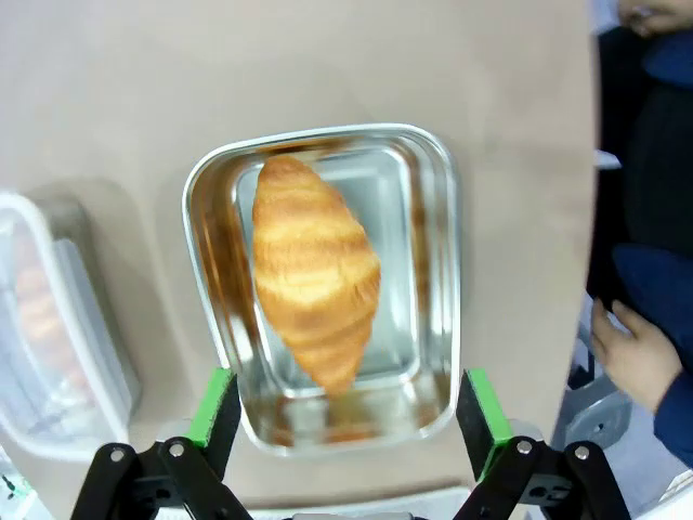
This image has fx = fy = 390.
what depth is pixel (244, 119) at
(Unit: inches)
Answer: 8.2in
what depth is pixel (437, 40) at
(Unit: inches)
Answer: 7.8in
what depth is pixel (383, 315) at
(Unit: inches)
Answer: 10.1in
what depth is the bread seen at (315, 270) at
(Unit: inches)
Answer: 7.5in
